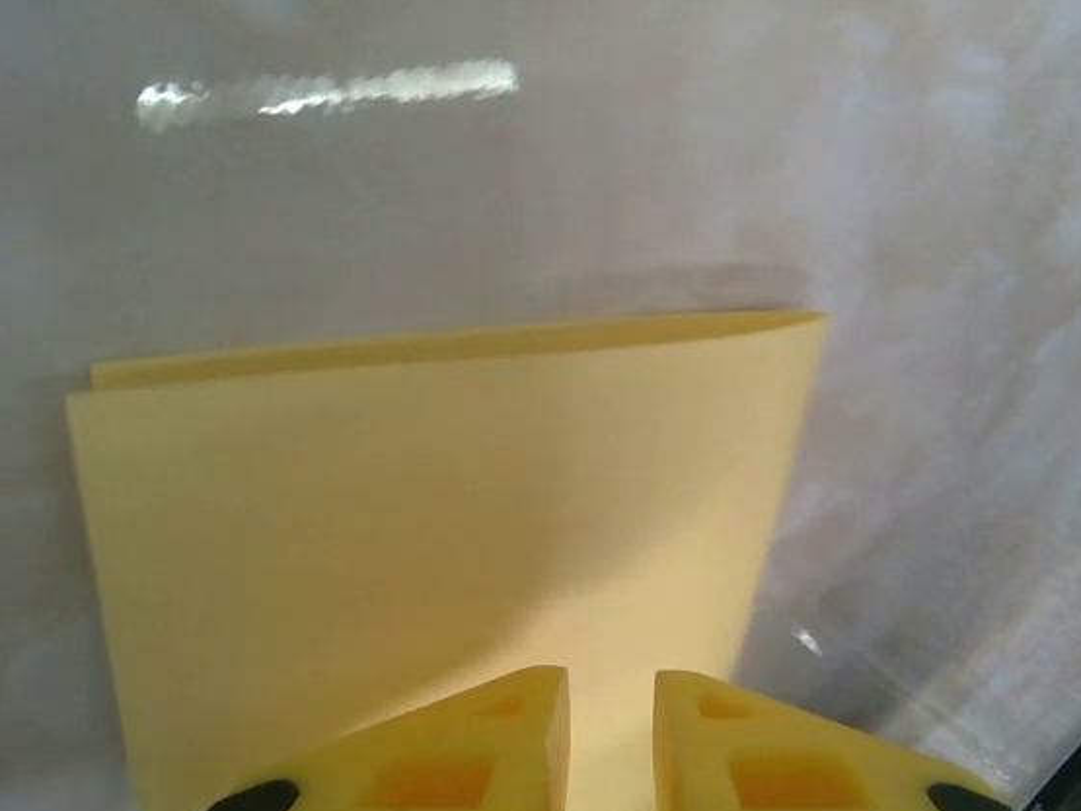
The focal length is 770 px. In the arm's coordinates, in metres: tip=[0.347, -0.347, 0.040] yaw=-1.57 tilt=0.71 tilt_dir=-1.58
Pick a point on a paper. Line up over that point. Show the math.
Paper: pixel (343, 535)
Spot straight below the gripper: (536, 635)
Error right in the image ≈ -0.023 m
Error up in the image ≈ 0.026 m
Image right, in the arm's axes = (cos(yaw), sin(yaw)) = (cos(-1.57), sin(-1.57)) = (0.001, -1.000)
Image up, in the arm's axes = (-sin(yaw), cos(yaw)) = (1.000, 0.001)
Move = error right × image right + error up × image up = -0.023 × (0.001, -1.000) + 0.026 × (1.000, 0.001) = (0.026, 0.023) m
New position = tip + move = (0.347, -0.347) + (0.026, 0.023) = (0.373, -0.324) m
Length of the move = √(0.026² + 0.023²) = 0.035 m
Lined up to begin with (within 0.02 m)? 0.035 ≥ 0.02, so no
